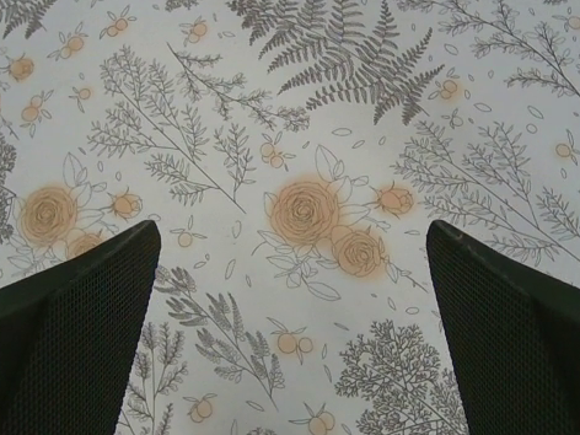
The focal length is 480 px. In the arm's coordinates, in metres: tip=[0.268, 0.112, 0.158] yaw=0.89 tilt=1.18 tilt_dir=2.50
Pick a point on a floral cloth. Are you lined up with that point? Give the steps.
Floral cloth: at (291, 66)
Where the gripper would land if it went straight down: (321, 276)
Offset right in the picture ≈ -0.017 m
Offset up in the picture ≈ 0.139 m
Picture right, in the arm's axes = (cos(yaw), sin(yaw)) = (cos(0.89), sin(0.89)) = (0.629, 0.777)
Picture up, in the arm's axes = (-sin(yaw), cos(yaw)) = (-0.777, 0.629)
Move = offset right * picture right + offset up * picture up = -0.017 * (0.629, 0.777) + 0.139 * (-0.777, 0.629) = (-0.119, 0.074) m
Target = tip + move = (0.268, 0.112) + (-0.119, 0.074) = (0.149, 0.186) m
Length of the move = sqrt((-0.119)^2 + 0.074^2) = 0.140 m
Lined up (within 0.02 m)? 0.140 >= 0.02, so no
